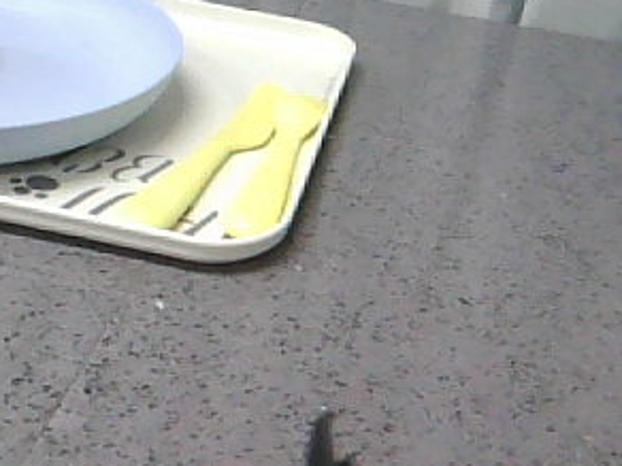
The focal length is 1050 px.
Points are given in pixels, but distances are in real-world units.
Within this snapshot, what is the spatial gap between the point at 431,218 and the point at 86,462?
0.211 meters

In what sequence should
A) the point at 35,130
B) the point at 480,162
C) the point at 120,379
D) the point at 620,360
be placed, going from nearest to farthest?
the point at 120,379 → the point at 620,360 → the point at 35,130 → the point at 480,162

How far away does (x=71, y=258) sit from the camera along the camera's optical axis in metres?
0.389

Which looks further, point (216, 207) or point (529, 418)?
point (216, 207)

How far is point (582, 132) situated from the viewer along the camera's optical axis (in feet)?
1.846

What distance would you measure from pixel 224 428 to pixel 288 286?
8.8 cm

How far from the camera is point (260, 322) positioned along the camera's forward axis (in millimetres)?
370

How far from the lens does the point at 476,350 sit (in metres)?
0.375

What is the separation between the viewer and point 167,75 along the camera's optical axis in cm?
46.8

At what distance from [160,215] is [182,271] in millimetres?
30

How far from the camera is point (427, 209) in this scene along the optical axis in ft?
1.519

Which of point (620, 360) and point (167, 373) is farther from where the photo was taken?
point (620, 360)

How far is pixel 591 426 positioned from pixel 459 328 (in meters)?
0.061

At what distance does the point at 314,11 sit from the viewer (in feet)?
2.215

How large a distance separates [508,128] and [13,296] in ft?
0.953

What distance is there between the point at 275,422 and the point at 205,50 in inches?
12.32

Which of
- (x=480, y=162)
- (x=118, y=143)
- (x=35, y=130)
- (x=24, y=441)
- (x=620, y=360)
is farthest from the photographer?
(x=480, y=162)

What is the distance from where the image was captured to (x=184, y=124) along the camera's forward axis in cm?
50.1

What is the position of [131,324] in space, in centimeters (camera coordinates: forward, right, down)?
(35.8, -6.2, 3.1)

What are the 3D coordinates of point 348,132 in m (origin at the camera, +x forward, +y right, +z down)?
(0.524, 0.018, -0.050)

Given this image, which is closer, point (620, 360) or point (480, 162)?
point (620, 360)

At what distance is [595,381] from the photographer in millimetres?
368

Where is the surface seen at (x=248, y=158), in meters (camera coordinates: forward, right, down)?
(0.475, -0.029, -0.034)
